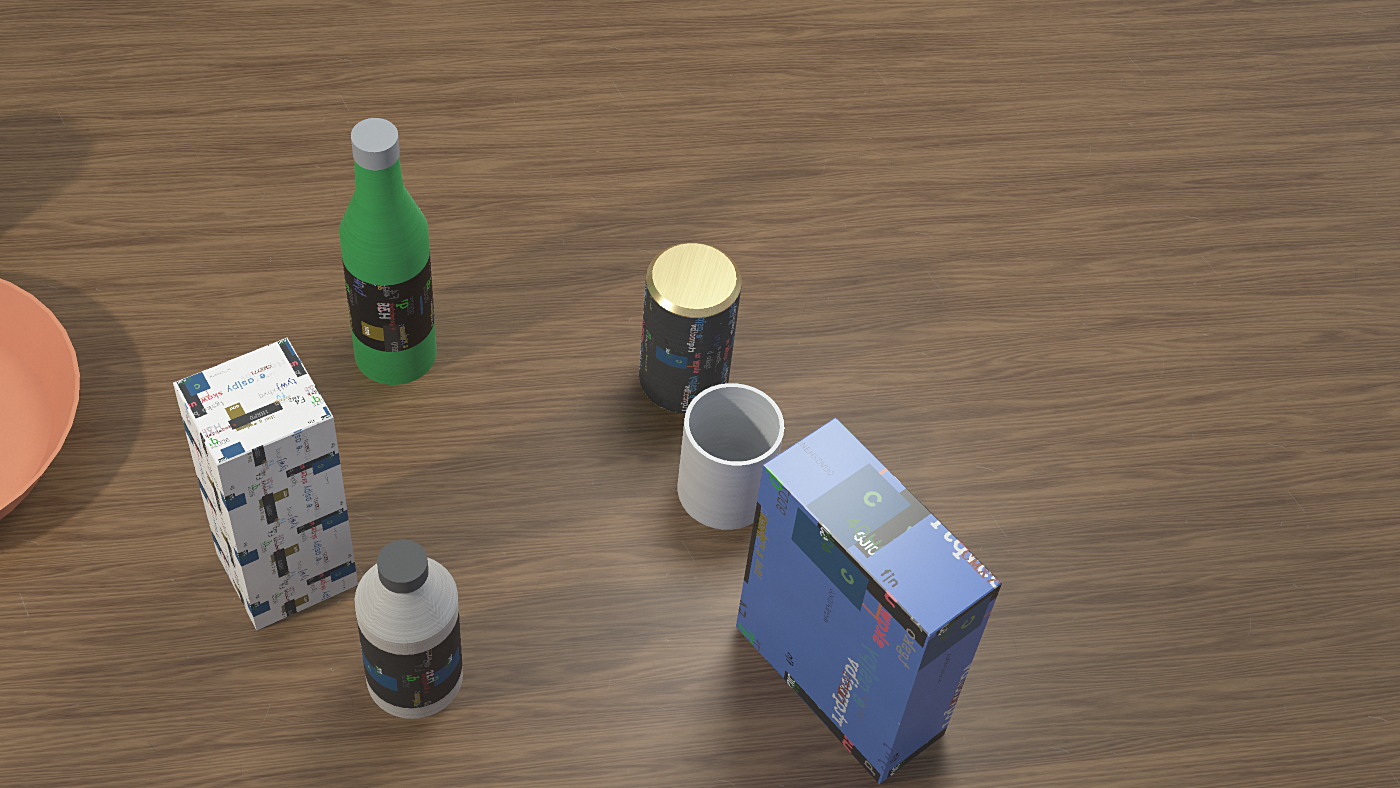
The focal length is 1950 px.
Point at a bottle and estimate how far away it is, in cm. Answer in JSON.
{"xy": [386, 263], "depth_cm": 130.5}
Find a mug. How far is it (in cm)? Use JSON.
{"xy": [727, 436], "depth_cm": 138.4}
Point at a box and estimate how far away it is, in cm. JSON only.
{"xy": [861, 598], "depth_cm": 114.2}
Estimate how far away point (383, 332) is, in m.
1.36
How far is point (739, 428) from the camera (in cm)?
137.4
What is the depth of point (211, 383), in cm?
116.4
